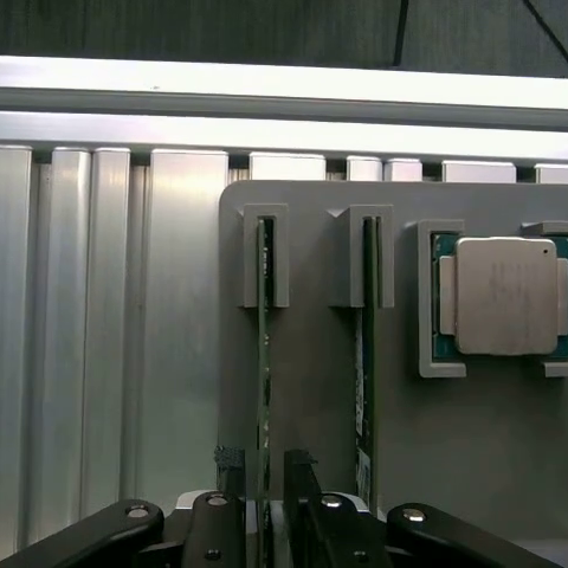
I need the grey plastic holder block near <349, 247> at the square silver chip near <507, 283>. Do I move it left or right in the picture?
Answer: right
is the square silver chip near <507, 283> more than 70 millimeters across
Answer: No
